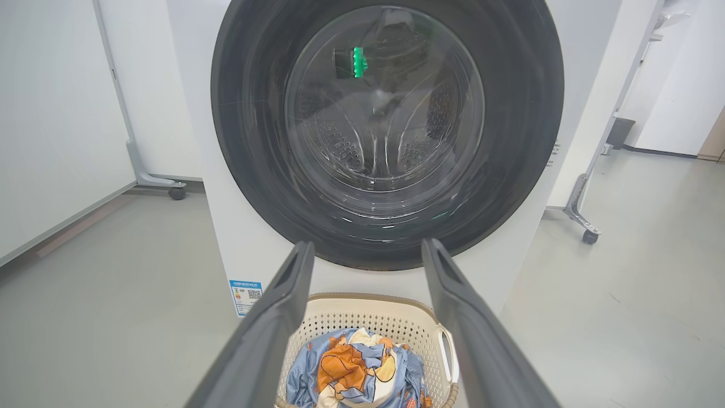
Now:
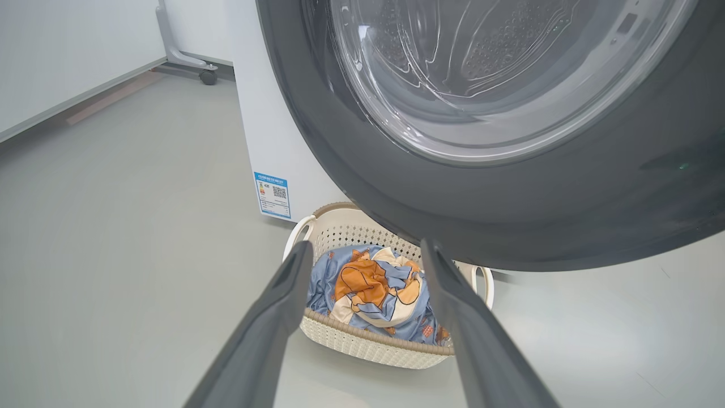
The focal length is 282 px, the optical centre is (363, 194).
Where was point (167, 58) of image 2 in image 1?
[137, 181]
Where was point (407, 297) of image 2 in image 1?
[385, 374]
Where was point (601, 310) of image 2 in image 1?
[568, 347]
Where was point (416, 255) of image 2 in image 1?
[388, 330]
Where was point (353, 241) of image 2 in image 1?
[329, 328]
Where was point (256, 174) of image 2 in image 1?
[231, 282]
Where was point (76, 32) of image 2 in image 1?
[52, 172]
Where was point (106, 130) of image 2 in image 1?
[78, 258]
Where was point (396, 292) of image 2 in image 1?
[374, 372]
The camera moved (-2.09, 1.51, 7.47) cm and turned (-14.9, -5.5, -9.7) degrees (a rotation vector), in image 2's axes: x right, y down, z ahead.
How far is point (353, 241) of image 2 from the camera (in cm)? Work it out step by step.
Same point in image 1: (329, 328)
Lens distortion: small
Corrected for the turn = (329, 328) rotated by (14.9, 5.5, 9.7) degrees = (344, 241)
Shift in x = 344 - 353 = -9 px, too small to triangulate
Depth ≈ 45.5 cm
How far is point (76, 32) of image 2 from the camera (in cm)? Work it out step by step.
Same point in image 1: (52, 172)
Lens distortion: too large to triangulate
Depth ≈ 56.6 cm
